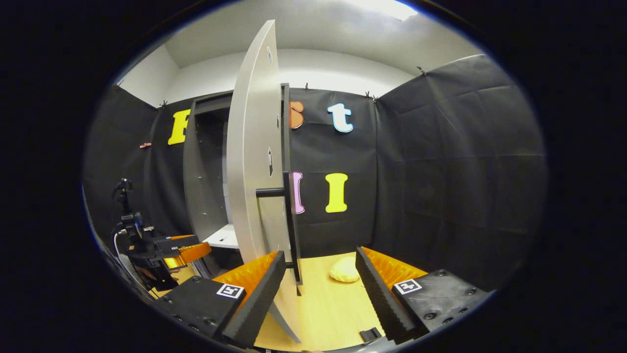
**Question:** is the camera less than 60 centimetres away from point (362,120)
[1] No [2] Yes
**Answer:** 1

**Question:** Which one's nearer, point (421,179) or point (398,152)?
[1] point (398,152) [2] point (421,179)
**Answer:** 2

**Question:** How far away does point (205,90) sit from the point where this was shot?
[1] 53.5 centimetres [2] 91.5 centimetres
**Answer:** 2

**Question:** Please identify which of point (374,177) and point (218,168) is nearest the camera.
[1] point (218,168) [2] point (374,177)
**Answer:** 1

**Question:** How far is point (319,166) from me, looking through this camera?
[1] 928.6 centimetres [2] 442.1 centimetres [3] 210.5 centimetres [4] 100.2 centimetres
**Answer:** 4

